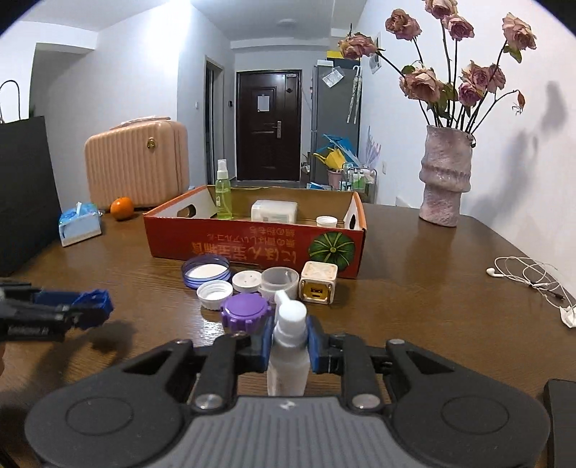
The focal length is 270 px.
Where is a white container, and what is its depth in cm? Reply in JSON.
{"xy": [274, 211], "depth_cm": 49.8}
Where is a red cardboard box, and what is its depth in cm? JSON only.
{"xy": [252, 243], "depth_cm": 35.0}
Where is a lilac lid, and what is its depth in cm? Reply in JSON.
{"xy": [206, 271], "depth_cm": 34.7}
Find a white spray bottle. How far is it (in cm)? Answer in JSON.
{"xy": [288, 356], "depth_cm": 11.9}
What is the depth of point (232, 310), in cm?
26.0
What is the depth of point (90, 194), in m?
0.61
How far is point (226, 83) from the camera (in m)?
3.67
